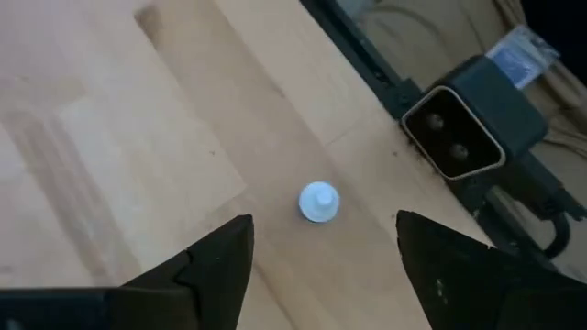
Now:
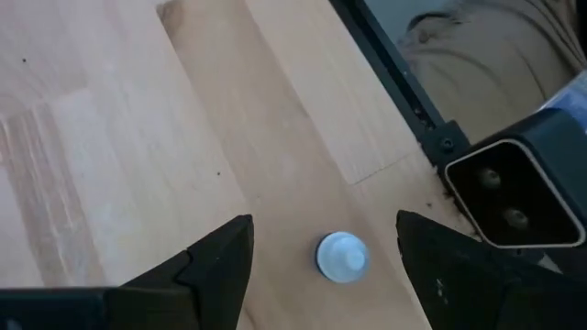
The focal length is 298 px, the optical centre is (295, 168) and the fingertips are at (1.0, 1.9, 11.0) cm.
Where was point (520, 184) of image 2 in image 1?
[457, 123]
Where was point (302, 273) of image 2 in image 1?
[291, 225]
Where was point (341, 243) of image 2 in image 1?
[314, 188]
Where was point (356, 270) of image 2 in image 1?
[332, 208]
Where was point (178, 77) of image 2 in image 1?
[164, 76]
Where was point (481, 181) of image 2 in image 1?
[430, 125]
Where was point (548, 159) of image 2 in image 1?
[471, 100]
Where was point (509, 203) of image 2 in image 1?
[453, 140]
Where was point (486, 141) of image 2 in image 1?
[427, 91]
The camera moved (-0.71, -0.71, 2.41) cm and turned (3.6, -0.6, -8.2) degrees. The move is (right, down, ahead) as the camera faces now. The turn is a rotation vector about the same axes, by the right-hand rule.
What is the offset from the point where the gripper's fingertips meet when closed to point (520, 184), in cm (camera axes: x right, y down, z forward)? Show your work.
In image 1: (457, 123)
Lens distortion: small
Corrected for the turn = (457, 123) rotated by (-3.6, 0.6, 8.2) degrees = (464, 165)
Parallax in x = 464 − 520 = -56 px
Pixels from centre = 464 − 295 = 169 px
Depth = (focal length × move right − pixels from centre × move ahead) / parallax = (298 × (-0.71) − 169 × 2.41) / (-56) = (-211.58 − 407.29) / (-56) = -618.87 / (-56) = 11.1 cm
Right of the camera = (x − centre x) × depth / focal length = (520 − 295) × 11.1 / 298 = 8.4 cm
Down from the camera = (y − centre y) × depth / focal length = (184 − 168) × 11.1 / 298 = 0.6 cm
From the fingertips = (right, down, depth) − fingertips = (8.4, 0.6, 11.1) − (1.0, 1.9, 11.0) = (7.4, -1.3, 0.1) cm
If I closed now, would that point be between the fingertips? no
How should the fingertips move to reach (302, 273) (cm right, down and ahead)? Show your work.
In image 1: (291, 225)
Lens distortion: small
Corrected for the turn = (291, 225) rotated by (-3.6, 0.6, 8.2) degrees = (285, 244)
Parallax in y = 244 − 273 = -29 px
Pixels from centre = 244 − 168 = 76 px
Depth = (focal length × move down − pixels from centre × move ahead) / parallax = (298 × (-0.71) − 76 × 2.41) / (-29) = (-211.58 − 183.16) / (-29) = -394.74 / (-29) = 13.6 cm
Right of the camera = (x − centre x) × depth / focal length = (302 − 295) × 13.6 / 298 = 0.3 cm
Down from the camera = (y − centre y) × depth / focal length = (273 − 168) × 13.6 / 298 = 4.8 cm
From the fingertips = (right, down, depth) − fingertips = (0.3, 4.8, 13.6) − (1.0, 1.9, 11.0) = (-0.7, 2.9, 2.6) cm
If I closed now, would that point be between the fingertips? no
